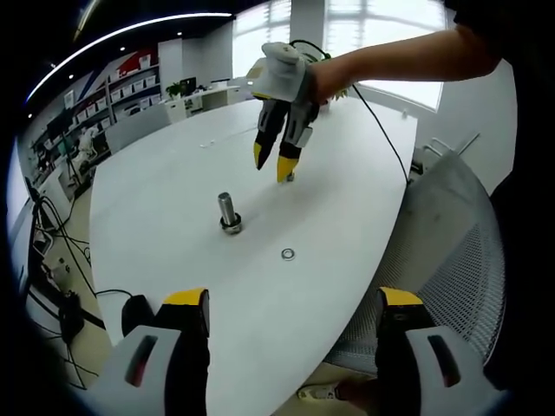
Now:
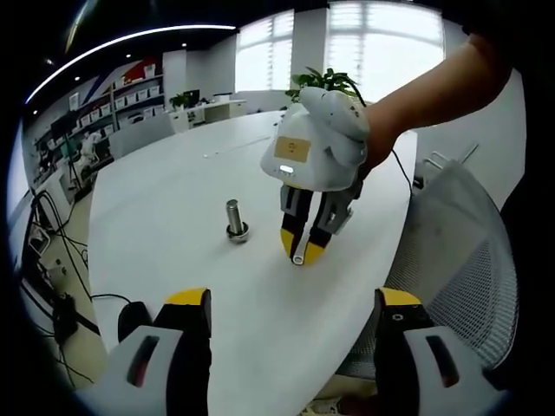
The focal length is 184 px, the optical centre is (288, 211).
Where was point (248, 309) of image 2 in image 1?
[242, 299]
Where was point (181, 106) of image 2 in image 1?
[178, 94]
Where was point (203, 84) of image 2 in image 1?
[200, 71]
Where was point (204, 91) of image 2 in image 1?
[200, 78]
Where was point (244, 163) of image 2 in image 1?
[239, 151]
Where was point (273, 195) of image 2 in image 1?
[268, 184]
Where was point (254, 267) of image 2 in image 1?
[248, 257]
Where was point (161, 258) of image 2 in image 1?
[160, 251]
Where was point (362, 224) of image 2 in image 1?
[357, 213]
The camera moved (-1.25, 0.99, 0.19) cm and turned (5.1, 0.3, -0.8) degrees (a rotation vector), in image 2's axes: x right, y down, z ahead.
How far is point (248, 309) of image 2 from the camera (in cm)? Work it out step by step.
Same point in image 1: (242, 299)
Lens distortion: too large to triangulate
Depth ~ 19.0 cm
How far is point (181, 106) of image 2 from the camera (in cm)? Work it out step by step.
Same point in image 1: (178, 94)
Lens distortion: too large to triangulate
Depth ~ 216.8 cm
